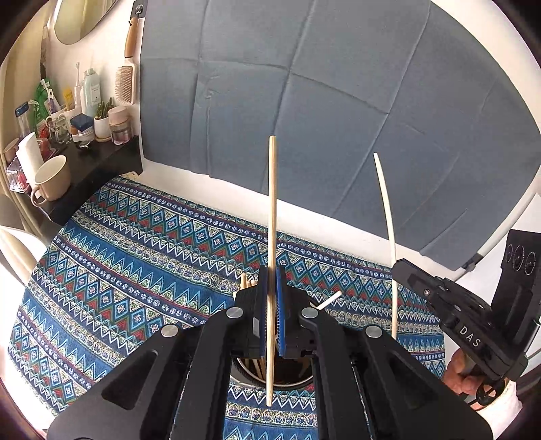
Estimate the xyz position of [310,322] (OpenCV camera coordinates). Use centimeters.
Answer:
(1.5, 3.9, 7.2)

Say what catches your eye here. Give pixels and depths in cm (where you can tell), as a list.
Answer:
- grey-blue fabric backdrop (321, 102): 34.7 cm
- blue patterned cloth (135, 257): 33.9 cm
- beige mug (51, 179)
- wooden chopstick (272, 203)
- black shelf (97, 169): 38.2 cm
- black cup (287, 372)

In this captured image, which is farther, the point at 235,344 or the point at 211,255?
the point at 211,255

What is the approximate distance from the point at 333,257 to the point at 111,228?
50.3 centimetres

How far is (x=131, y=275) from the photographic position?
12.37 inches

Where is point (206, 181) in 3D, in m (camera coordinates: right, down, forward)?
(-0.176, -0.107, 0.550)

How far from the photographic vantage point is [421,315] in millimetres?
402

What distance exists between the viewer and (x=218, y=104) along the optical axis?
15.56 inches

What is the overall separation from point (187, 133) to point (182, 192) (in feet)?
0.619

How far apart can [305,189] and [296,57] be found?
305mm

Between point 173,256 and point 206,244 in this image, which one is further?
point 206,244

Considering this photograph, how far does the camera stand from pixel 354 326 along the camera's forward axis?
14.18 inches

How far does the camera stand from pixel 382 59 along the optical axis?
0.254 m

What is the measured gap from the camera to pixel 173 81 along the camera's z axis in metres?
0.369

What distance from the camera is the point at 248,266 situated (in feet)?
1.314

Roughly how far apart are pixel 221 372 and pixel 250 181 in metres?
0.499

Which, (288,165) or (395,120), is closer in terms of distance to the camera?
(395,120)

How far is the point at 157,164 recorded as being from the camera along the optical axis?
0.552 m
